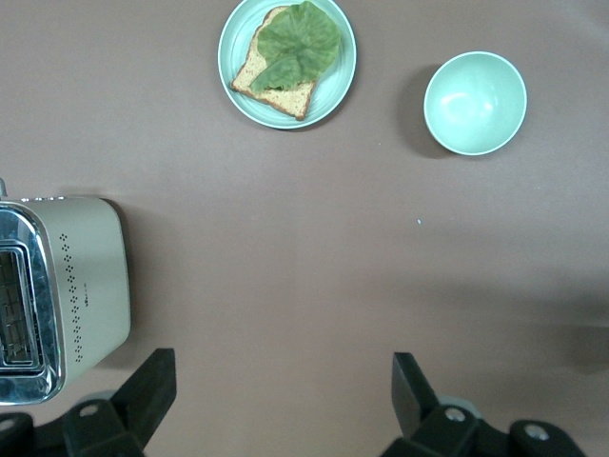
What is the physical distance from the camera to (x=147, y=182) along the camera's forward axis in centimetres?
58.1

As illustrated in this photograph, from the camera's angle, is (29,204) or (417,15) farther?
(417,15)

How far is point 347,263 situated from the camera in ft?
1.905

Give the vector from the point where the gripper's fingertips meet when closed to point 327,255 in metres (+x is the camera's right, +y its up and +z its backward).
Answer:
(0.042, 0.026, -0.416)

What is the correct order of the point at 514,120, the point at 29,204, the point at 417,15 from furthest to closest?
the point at 417,15
the point at 514,120
the point at 29,204

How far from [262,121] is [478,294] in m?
0.425

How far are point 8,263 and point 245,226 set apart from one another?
30.2 cm

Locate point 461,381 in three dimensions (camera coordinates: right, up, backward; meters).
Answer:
(0.251, -0.242, -0.595)

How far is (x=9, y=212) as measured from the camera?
0.418 metres

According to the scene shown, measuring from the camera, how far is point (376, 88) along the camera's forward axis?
1.785 ft

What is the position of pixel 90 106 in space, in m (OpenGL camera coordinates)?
(-0.338, 0.197, -0.570)

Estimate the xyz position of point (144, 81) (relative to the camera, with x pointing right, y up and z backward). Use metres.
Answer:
(-0.250, 0.232, -0.561)

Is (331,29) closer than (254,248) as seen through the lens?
Yes

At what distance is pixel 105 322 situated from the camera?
1.711 feet

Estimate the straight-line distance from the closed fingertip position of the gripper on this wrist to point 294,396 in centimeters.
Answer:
49.8

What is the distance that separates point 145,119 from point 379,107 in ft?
1.179

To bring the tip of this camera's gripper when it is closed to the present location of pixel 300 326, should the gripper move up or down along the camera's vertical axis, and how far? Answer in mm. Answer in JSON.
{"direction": "down", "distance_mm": 89}

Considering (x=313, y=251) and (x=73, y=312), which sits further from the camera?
(x=313, y=251)

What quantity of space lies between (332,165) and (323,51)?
0.521 feet

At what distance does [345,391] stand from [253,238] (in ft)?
0.970

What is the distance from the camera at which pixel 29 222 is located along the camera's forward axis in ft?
1.373

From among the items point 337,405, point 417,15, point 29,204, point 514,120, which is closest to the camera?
point 29,204

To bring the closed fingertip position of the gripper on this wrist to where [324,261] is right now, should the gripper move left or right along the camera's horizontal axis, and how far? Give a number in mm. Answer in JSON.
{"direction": "right", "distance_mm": 38}

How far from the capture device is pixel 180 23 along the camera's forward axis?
547mm

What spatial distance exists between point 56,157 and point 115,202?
0.384ft

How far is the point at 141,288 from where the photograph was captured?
0.604m

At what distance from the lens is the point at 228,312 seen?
1.976 feet
